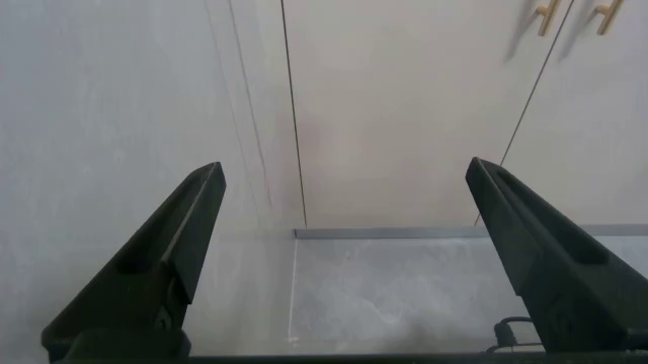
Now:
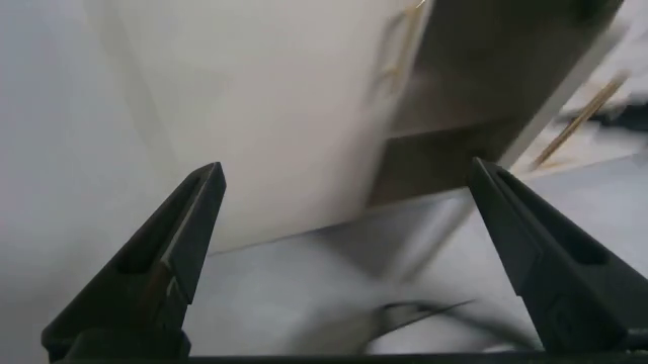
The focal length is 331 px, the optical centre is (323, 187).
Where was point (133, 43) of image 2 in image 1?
out of view
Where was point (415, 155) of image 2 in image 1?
hidden
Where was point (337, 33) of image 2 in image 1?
out of view
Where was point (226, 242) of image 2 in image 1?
[321, 226]
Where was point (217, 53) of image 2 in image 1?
out of view
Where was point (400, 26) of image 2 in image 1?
out of view
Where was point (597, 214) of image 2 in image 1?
out of view
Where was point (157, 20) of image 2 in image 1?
out of view
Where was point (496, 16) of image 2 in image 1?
out of view
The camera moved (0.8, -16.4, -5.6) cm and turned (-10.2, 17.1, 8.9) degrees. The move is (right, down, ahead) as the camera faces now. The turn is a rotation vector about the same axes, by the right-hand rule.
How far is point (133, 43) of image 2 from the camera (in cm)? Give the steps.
Same point in image 1: out of view, so can't triangulate
Depth by eye: about 36.2 cm
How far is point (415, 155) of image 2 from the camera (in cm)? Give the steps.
Same point in image 1: hidden, so can't triangulate
Depth by eye: about 100.6 cm
